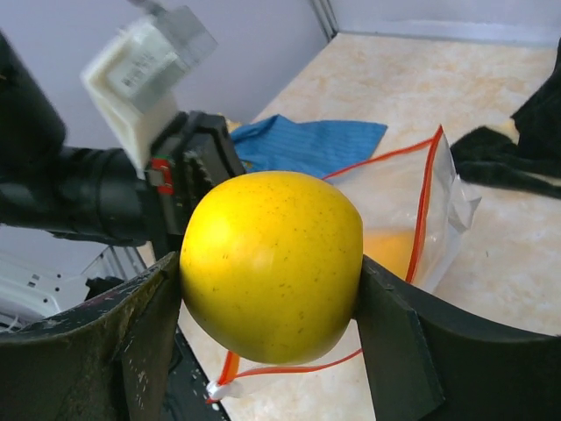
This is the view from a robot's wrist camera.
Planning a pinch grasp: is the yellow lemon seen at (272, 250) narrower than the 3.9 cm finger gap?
no
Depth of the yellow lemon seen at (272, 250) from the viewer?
11.1 cm
